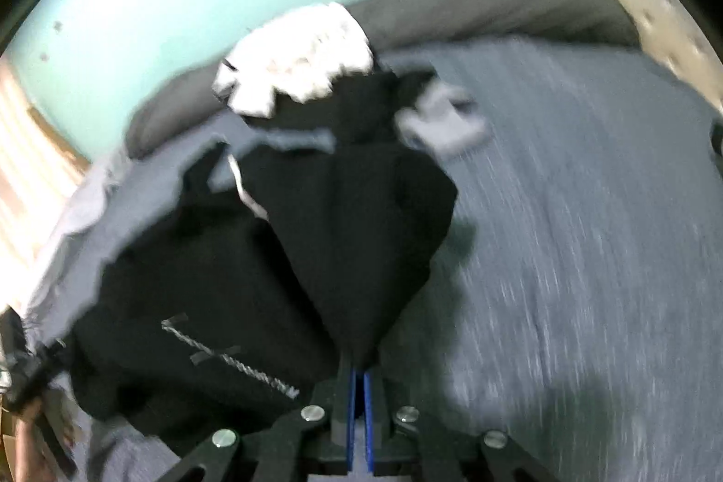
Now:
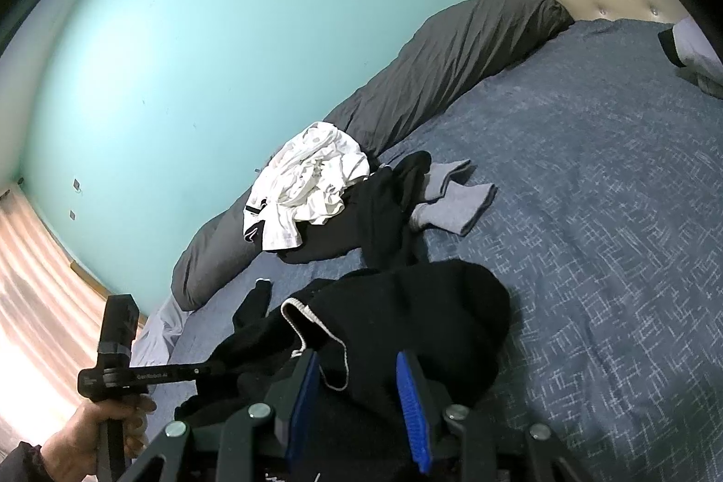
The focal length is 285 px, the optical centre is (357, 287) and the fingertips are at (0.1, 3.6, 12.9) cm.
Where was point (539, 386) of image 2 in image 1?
[474, 323]
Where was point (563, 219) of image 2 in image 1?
[545, 191]
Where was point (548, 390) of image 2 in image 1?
[481, 332]
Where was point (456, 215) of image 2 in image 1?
[442, 136]
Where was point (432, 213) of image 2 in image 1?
[419, 124]
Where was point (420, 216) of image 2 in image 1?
[404, 120]
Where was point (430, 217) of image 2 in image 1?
[415, 127]
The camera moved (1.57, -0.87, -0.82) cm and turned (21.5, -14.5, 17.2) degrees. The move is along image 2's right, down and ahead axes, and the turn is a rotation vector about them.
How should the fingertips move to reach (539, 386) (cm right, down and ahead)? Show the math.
Same point in image 1: (474, 323)
Lens distortion: too large to triangulate
Depth by eye ≈ 13.9 cm
Right of the camera ≈ 11.0 cm
Down from the camera ≈ 6.1 cm
Offset = (right, down, depth) - fingertips = (11.0, 6.1, 13.9) - (0.1, 3.6, 12.9) = (10.9, 2.5, 1.0) cm
Would closing now pinch that exact spot? no
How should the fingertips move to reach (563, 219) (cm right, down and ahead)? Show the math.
Same point in image 1: (545, 191)
Lens distortion: too large to triangulate
Depth by eye ≈ 19.0 cm
Right of the camera ≈ 17.4 cm
Down from the camera ≈ -5.7 cm
Offset = (right, down, depth) - fingertips = (17.4, -5.7, 19.0) - (0.1, 3.6, 12.9) = (17.3, -9.3, 6.1) cm
Would closing now pinch that exact spot? no
